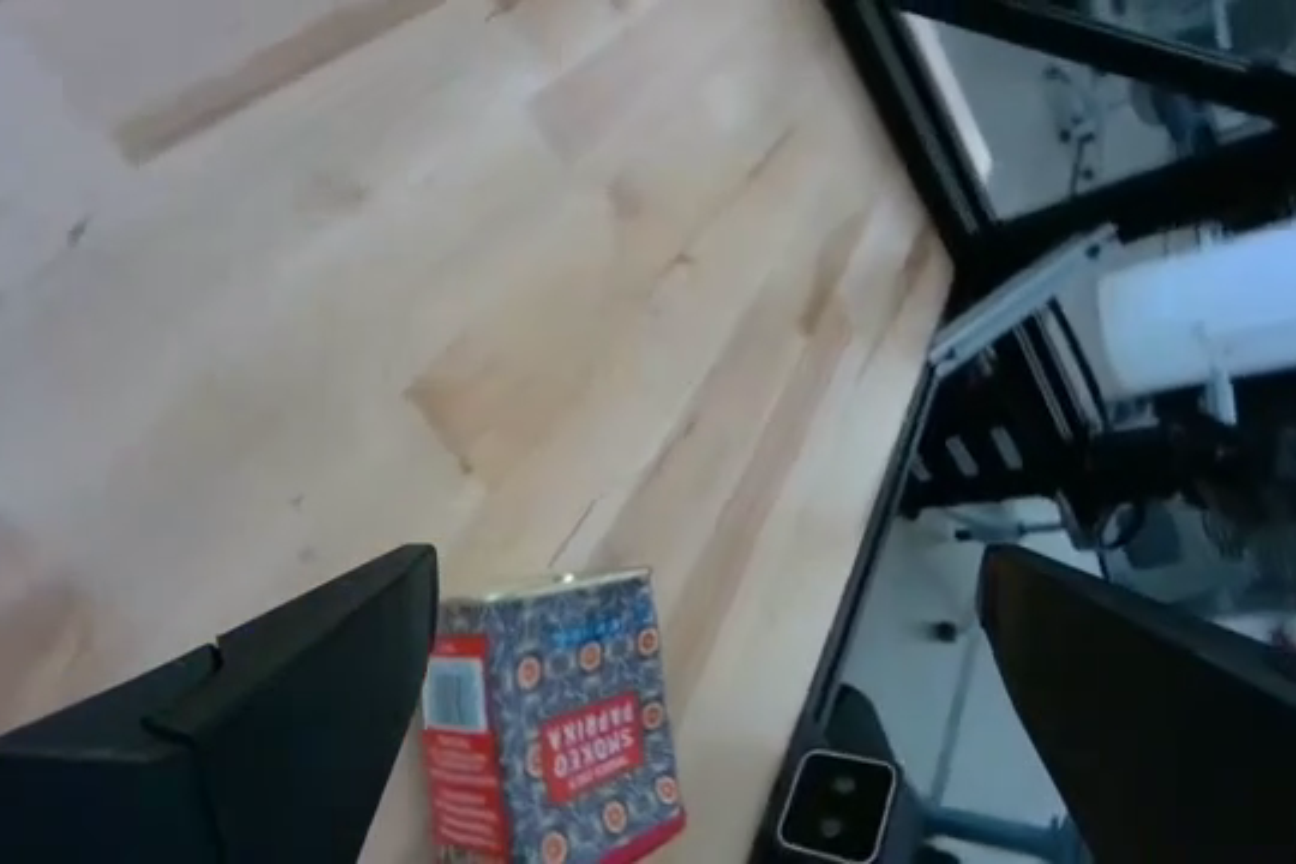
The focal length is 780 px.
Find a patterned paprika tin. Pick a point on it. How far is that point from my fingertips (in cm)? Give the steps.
Where the fingertips would meet: pixel (717, 575), depth ≈ 11.0 cm
Patterned paprika tin: pixel (550, 752), depth ≈ 20.5 cm
Forward = object depth - fingertip depth = 20.5 - 11.0 = 9.5 cm
Right of the fingertips ≈ -3.5 cm
Down from the fingertips ≈ 6.4 cm
Distance = √(forward² + right² + down²) = √(9.5² + (-3.5)² + 6.4²) = 12.0 cm
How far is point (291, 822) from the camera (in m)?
0.071
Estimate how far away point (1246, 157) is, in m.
0.465
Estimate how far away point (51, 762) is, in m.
0.046
